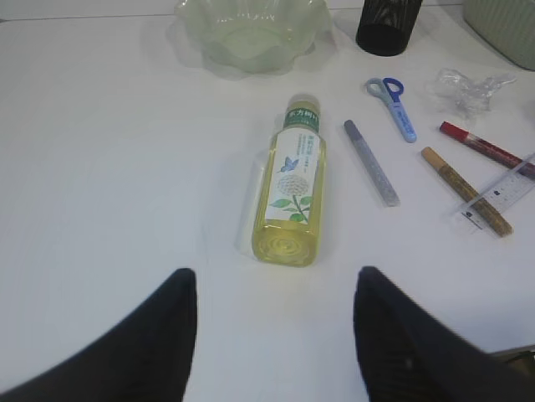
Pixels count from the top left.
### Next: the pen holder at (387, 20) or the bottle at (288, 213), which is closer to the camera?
I'd say the bottle.

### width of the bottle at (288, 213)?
The bottle at (288, 213): about 5.7cm.

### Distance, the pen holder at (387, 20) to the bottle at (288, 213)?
37.7cm or so.

